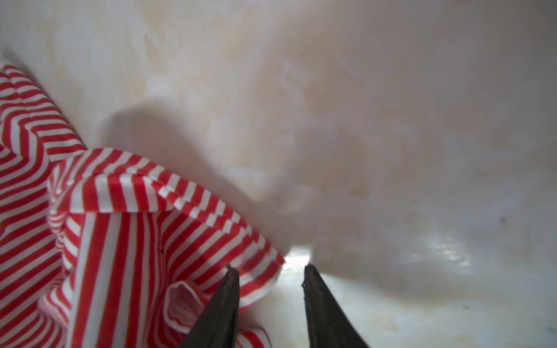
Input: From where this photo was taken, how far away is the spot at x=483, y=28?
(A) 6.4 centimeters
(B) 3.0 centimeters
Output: (A)
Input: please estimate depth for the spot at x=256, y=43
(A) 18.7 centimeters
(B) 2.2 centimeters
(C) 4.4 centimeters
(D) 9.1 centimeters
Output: (D)
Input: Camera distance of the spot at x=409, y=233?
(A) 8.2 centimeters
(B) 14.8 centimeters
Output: (A)
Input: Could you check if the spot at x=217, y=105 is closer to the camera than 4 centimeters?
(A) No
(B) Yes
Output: (A)
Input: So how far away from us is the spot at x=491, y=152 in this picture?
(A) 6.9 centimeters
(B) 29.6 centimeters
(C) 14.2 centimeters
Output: (A)
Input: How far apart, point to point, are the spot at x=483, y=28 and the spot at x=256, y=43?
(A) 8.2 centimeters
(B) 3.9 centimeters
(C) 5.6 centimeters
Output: (A)
